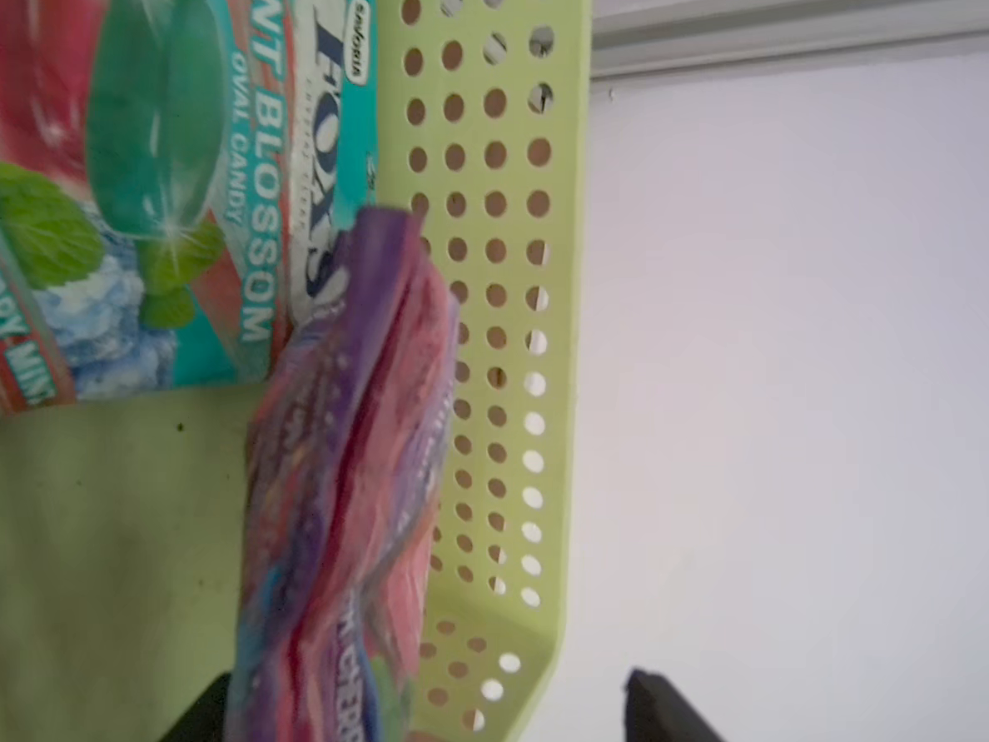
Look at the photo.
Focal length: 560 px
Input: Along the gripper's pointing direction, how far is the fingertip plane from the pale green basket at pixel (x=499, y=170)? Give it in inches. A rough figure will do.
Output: That'd be 5 inches.
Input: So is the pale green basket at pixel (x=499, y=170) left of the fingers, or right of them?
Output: Looks like right.
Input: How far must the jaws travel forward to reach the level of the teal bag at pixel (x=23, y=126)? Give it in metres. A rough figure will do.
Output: Still 0.04 metres.
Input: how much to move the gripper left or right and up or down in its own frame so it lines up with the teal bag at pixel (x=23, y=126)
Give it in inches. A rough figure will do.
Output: The alignment correction needed for the teal bag at pixel (x=23, y=126) in the gripper's frame is 3 inches to the left and 3 inches up.
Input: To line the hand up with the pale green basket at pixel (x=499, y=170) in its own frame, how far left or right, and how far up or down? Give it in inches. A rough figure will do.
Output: Go 1 inch to the right and 2 inches up.
